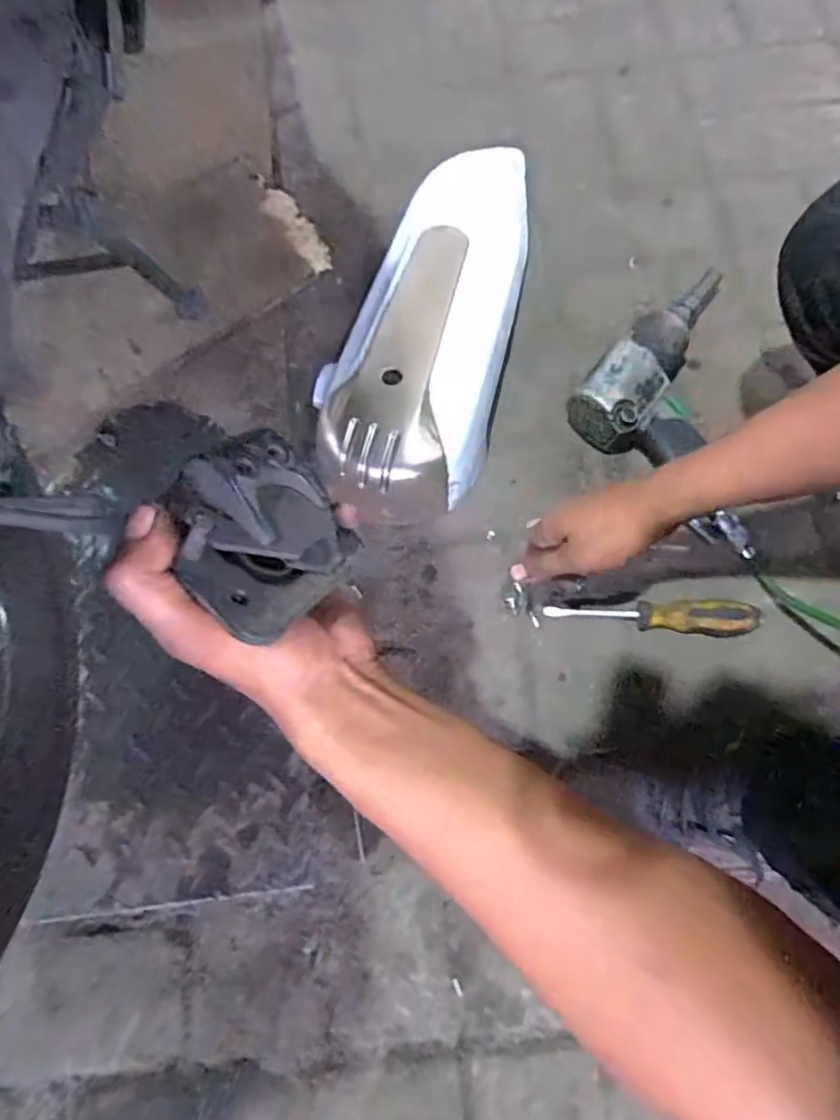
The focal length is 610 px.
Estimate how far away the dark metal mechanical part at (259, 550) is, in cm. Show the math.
Opposite edges: (188, 460), (312, 610)
Physical size parallel to the image plane ≈ 8.3 cm
Size in the image = √((312 − 188)² + (610 − 460)²) = 195 px
Distance from the camera = focal length × physical size ÷ size in the image = 610 × 8.3 ÷ 195 = 26.0 cm
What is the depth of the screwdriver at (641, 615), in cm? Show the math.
Opposite edges: (541, 615), (761, 615)
Physical size parallel to the image plane ≈ 21.2 cm
Size in the image = 761 − 541 = 220 px
Distance from the camera = focal length × physical size ÷ size in the image = 610 × 21.2 ÷ 220 = 58.8 cm
